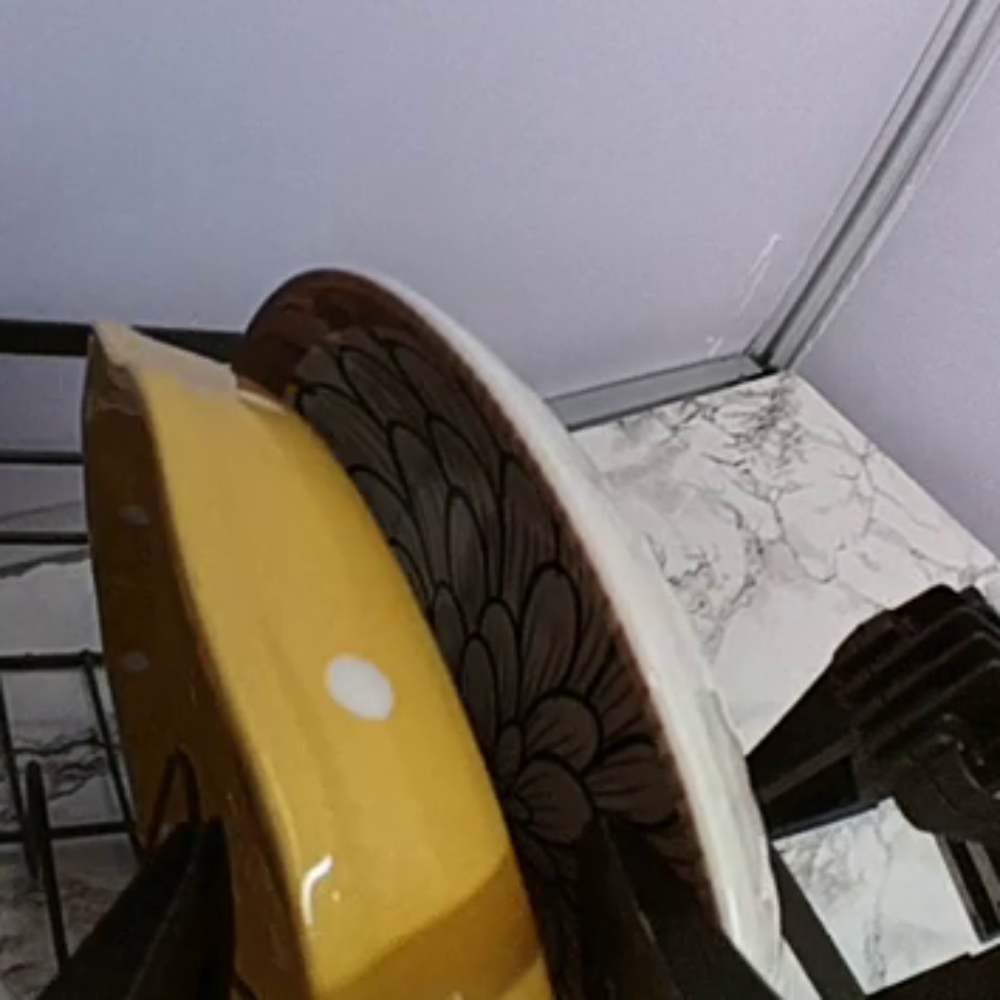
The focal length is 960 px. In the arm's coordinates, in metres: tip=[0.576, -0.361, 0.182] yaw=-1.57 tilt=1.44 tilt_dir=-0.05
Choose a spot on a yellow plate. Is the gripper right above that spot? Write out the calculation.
Yellow plate: pixel (286, 701)
Where the gripper would land: (405, 863)
Error right in the picture ≈ -0.020 m
Error up in the picture ≈ 0.000 m
Picture right, in the arm's axes = (cos(yaw), sin(yaw)) = (cos(-1.57), sin(-1.57)) = (0.001, -1.000)
Picture up, in the arm's axes = (-sin(yaw), cos(yaw)) = (1.000, 0.001)
Move = error right × picture right + error up × picture up = -0.020 × (0.001, -1.000) + 0.000 × (1.000, 0.001) = (0.000, 0.020) m
New position = tip + move = (0.576, -0.361) + (0.000, 0.020) = (0.576, -0.341) m
Length of the move = √(0.000² + 0.020²) = 0.02000 m
Lined up (within 0.02 m)? 0.02000 ≥ 0.02, so no
